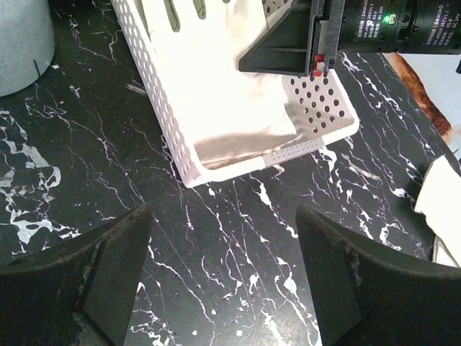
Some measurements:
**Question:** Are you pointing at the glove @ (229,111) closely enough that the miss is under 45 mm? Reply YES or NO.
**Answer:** NO

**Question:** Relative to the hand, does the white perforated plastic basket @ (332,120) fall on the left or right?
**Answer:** The white perforated plastic basket @ (332,120)? right.

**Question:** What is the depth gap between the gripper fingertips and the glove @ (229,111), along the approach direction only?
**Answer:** That'd be 186 mm.

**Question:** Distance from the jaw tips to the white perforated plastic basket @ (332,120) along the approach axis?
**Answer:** Approx. 179 mm.

